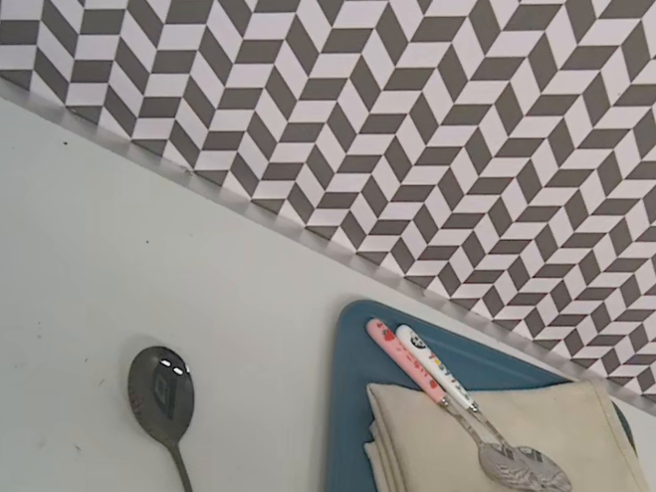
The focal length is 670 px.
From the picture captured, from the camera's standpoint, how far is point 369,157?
0.539m

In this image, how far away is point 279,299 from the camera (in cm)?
52.8

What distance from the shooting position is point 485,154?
52.9 cm

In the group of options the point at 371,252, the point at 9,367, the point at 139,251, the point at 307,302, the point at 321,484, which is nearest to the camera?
the point at 9,367

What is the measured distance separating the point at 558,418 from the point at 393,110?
0.279 metres

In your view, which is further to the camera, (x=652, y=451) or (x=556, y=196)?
(x=652, y=451)

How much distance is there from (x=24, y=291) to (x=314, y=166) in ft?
0.753

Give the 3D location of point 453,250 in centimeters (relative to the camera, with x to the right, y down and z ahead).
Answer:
(11.6, 0.6, 58.8)

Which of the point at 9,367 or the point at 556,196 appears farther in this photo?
the point at 556,196

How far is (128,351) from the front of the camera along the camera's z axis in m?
0.439

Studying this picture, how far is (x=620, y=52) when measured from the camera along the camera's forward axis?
0.472 m

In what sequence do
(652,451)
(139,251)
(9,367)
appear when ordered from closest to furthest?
(9,367)
(139,251)
(652,451)

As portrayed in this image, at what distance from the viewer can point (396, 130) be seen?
523mm

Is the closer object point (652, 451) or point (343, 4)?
point (343, 4)

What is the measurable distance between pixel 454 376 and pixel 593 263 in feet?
0.541

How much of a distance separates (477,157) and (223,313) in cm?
22.8

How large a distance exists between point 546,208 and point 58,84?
0.391 metres

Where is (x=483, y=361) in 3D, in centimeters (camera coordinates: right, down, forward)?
(14.1, 9.8, 57.6)

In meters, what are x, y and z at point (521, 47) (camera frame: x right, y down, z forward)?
(0.140, -0.129, 0.477)

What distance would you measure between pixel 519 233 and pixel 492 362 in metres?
0.109

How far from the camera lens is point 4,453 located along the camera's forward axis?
0.366 metres

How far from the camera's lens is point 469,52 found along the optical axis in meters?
0.481

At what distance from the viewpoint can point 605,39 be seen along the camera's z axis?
0.468 metres
